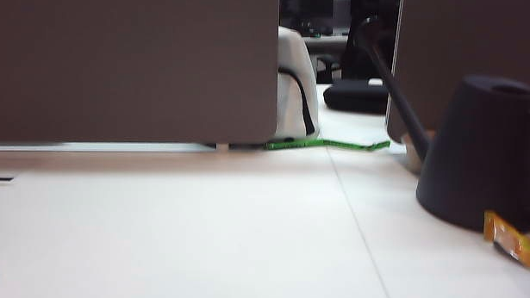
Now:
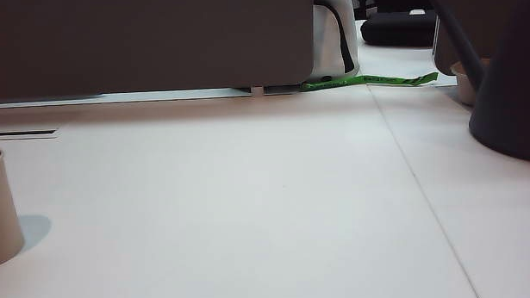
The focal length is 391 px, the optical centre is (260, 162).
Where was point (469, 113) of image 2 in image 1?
[416, 181]
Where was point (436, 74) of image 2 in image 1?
[388, 142]
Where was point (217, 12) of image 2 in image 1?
[188, 73]
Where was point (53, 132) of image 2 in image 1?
[9, 180]
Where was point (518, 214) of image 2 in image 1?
[456, 282]
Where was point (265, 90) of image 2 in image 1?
[230, 148]
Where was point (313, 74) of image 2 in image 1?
[276, 135]
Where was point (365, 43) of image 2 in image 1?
[327, 107]
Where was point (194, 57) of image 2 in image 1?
[162, 113]
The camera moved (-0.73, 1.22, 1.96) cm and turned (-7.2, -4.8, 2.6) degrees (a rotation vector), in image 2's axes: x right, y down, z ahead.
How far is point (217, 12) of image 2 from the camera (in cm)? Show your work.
In image 1: (188, 73)
Lens distortion: small
Corrected for the turn = (188, 73) rotated by (7.2, 4.8, -2.6) degrees = (214, 24)
Disparity in y = 24 - 12 = 12 px
Pixels from centre = 24 - 162 = -138 px
Depth = (focal length * move down - pixels from centre * move ahead) / disparity = (391 * 1.22 - (-138) * 1.96) / 12 = (477.02 - (-270.48)) / 12 = 747.5 / 12 = 62.3 cm
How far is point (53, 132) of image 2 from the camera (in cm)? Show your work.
In image 1: (9, 180)
Lens distortion: small
Corrected for the turn = (9, 180) rotated by (7.2, 4.8, -2.6) degrees = (53, 141)
Disparity in y = 141 - 132 = 9 px, too small to triangulate
Depth: about 63.4 cm
